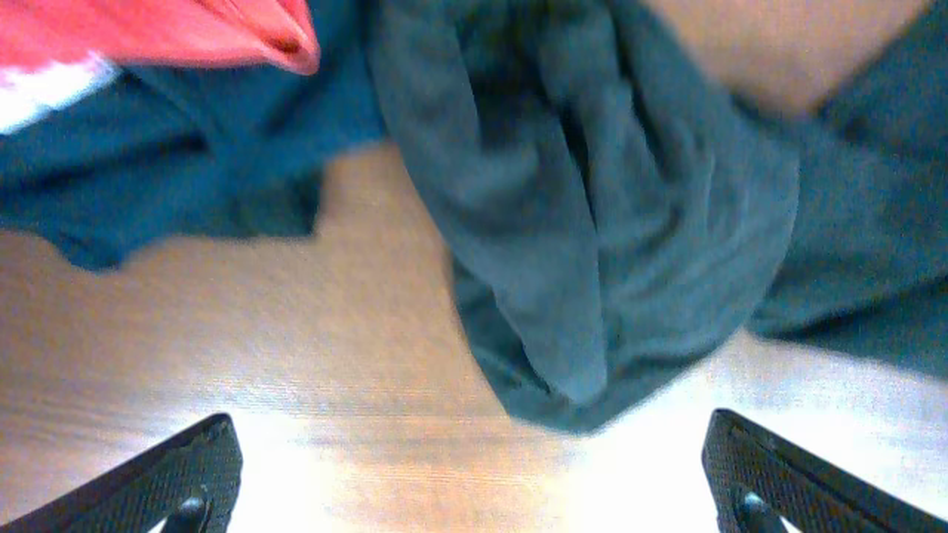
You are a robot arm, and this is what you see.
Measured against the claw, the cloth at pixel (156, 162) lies left.
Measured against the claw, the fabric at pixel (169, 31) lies left.
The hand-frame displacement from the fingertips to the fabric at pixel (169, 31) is 12 cm to the left, 7 cm up and 14 cm forward.
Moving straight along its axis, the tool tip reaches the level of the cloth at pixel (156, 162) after 16 cm.
